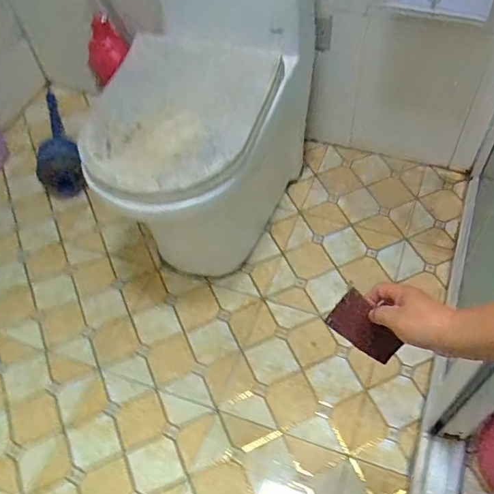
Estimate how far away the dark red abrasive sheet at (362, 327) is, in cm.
56.1
